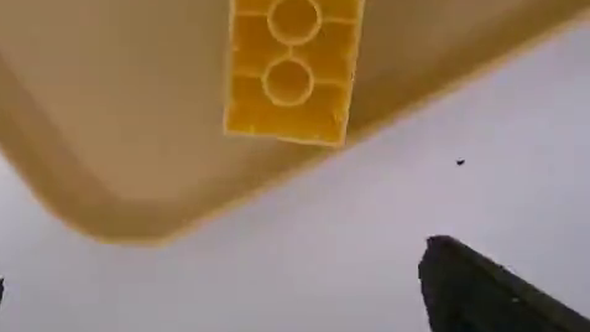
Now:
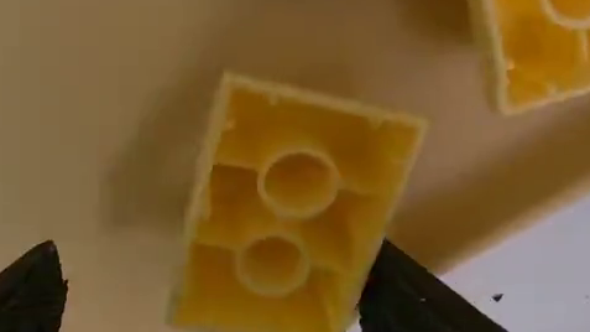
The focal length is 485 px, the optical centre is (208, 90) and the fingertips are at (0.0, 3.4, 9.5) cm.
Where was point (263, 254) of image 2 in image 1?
[278, 79]
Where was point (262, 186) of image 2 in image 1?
[271, 25]
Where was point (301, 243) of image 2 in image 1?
[304, 63]
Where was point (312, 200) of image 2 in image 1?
[307, 31]
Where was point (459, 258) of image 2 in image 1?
[423, 101]
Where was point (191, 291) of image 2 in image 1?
[236, 110]
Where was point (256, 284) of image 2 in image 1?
[279, 99]
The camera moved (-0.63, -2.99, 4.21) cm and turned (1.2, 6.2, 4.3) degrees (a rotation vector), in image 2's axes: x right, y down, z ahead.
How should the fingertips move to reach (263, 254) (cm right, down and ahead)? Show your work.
Same point in image 1: (278, 79)
Lens distortion: small
Without the rotation = (278, 79) rotated by (-1.2, -6.2, -4.3) degrees = (224, 86)
Parallax in y = 86 − 254 = -168 px
Pixels from centre = 86 − 90 = -4 px
Depth = (focal length × move down − pixels from centre × move ahead) / parallax = (485 × (-2.99) − (-4) × 4.21) / (-168) = (-1450.15 − (-16.84)) / (-168) = -1433.31 / (-168) = 8.5 cm
Right of the camera = (x − centre x) × depth / focal length = (263 − 208) × 8.5 / 485 = 1.0 cm
Down from the camera = (y − centre y) × depth / focal length = (254 − 90) × 8.5 / 485 = 2.9 cm
From the fingertips = (right, down, depth) − fingertips = (1.0, 2.9, 8.5) − (0.0, 3.4, 9.5) = (1.0, -0.5, -1.0) cm
Would closing now pinch that exact spot? yes
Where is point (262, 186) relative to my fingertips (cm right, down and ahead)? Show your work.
Same point in image 1: (271, 25)
Lens distortion: small
Without the rotation = (271, 25) rotated by (-1.2, -6.2, -4.3) degrees = (214, 33)
Parallax in y = 33 − 186 = -153 px
Pixels from centre = 33 − 90 = -57 px
Depth = (focal length × move down − pixels from centre × move ahead) / parallax = (485 × (-2.99) − (-57) × 4.21) / (-153) = (-1450.15 − (-239.97)) / (-153) = -1210.18 / (-153) = 7.9 cm
Right of the camera = (x − centre x) × depth / focal length = (262 − 208) × 7.9 / 485 = 0.9 cm
Down from the camera = (y − centre y) × depth / focal length = (186 − 90) × 7.9 / 485 = 1.6 cm
From the fingertips = (right, down, depth) − fingertips = (0.9, 1.6, 7.9) − (0.0, 3.4, 9.5) = (0.9, -1.8, -1.6) cm
Would closing now pinch that exact spot? no
